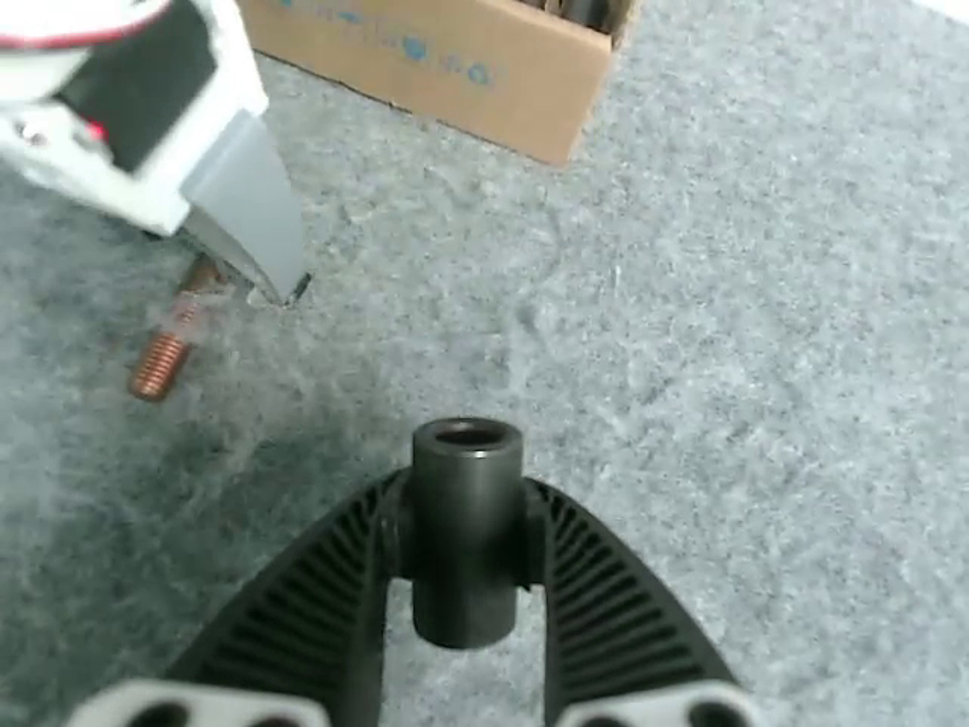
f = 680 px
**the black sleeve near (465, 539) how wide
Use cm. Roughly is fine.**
About 2 cm

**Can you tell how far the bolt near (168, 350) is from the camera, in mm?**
About 177 mm

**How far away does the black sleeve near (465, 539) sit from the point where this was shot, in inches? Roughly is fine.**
About 4 in

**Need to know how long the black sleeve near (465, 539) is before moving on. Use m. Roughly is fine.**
About 0.04 m

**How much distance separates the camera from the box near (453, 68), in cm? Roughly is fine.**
About 22 cm

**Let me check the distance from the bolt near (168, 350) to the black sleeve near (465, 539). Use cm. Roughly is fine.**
About 11 cm

